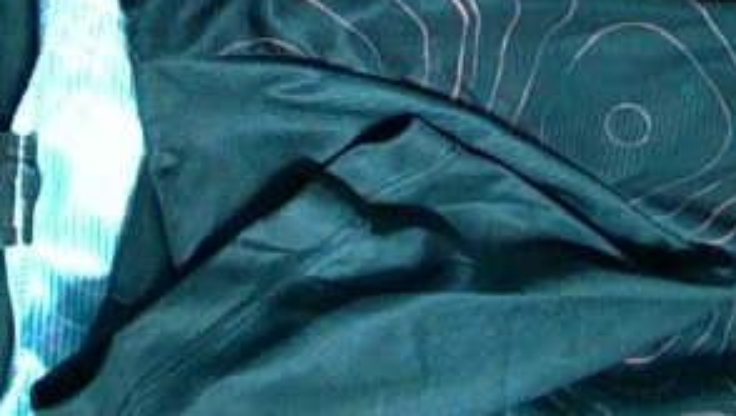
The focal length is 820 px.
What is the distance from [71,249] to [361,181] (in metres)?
0.084

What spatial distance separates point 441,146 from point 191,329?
8.7 centimetres

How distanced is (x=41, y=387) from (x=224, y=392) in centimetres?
4.9

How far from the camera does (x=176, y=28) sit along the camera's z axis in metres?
0.199

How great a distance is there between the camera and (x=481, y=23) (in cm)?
23.1

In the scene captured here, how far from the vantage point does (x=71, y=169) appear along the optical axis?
20.7 cm

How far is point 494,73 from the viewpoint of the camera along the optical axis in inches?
9.56

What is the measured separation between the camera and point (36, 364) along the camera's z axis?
0.707ft

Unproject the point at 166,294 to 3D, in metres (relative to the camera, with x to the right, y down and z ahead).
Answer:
(-0.055, 0.024, 0.219)

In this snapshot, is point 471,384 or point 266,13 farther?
point 471,384

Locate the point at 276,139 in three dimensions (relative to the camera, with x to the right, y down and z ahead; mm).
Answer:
(-26, -19, 225)

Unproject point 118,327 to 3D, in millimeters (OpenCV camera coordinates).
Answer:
(-68, 32, 217)

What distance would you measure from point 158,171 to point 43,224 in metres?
0.033

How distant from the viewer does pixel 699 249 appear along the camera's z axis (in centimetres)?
29.0

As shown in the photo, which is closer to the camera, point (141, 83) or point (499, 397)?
point (141, 83)

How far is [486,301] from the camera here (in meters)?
0.241

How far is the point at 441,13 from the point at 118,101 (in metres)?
0.091

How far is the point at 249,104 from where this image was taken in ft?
0.711

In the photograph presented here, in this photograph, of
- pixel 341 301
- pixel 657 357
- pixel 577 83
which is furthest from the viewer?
pixel 657 357

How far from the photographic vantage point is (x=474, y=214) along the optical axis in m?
0.252

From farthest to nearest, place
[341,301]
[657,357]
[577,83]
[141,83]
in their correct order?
[657,357] > [577,83] > [341,301] > [141,83]

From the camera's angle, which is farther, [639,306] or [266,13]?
[639,306]

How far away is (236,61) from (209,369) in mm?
83
